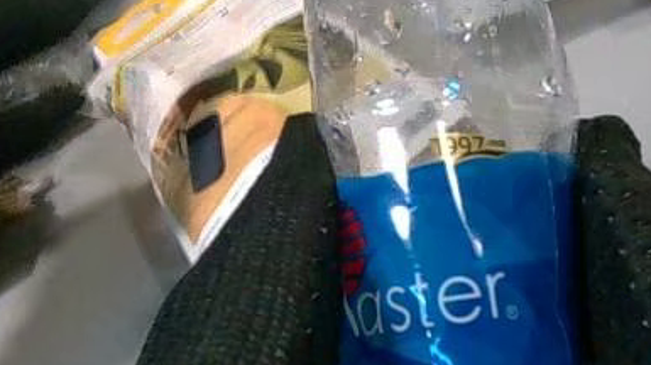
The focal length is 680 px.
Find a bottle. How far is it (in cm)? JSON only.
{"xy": [445, 198], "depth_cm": 7.5}
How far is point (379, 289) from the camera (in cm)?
7.5
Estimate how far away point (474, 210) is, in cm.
7.4
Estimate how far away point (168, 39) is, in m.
0.27
